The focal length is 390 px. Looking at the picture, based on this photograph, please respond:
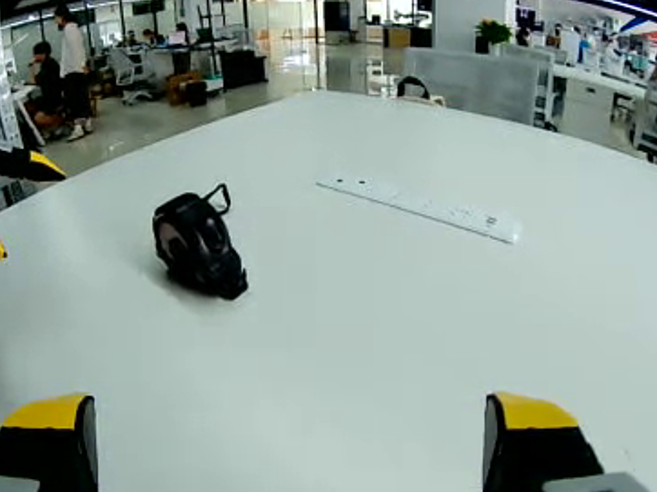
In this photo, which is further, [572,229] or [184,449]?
[572,229]

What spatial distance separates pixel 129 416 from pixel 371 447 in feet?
0.57

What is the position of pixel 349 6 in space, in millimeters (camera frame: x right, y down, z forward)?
(380, -3512, 4871)

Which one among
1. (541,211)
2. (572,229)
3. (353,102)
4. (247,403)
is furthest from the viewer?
(353,102)

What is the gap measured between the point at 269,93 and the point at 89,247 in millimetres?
4210

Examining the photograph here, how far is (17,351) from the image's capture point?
273 mm

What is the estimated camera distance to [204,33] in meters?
4.47

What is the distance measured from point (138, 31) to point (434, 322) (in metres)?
6.49

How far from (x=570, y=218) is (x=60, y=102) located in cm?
440.8

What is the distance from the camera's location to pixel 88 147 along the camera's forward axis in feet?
9.77

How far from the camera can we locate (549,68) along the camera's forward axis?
227.0 centimetres

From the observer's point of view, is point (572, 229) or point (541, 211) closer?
point (572, 229)

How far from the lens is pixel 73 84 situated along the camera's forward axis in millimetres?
2994

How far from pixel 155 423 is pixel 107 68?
233.48 inches

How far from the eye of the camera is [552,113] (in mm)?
2590

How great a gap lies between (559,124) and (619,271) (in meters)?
2.81

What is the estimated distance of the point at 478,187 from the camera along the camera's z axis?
554 mm

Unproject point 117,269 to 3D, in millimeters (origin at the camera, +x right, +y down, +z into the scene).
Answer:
(-240, 30, 392)

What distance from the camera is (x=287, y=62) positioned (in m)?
5.05

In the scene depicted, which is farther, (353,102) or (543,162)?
(353,102)

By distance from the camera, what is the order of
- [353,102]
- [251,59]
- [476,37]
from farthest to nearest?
[251,59], [476,37], [353,102]

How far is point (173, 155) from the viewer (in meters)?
0.70

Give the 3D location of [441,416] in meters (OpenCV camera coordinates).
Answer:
(0.083, 0.122, 0.249)
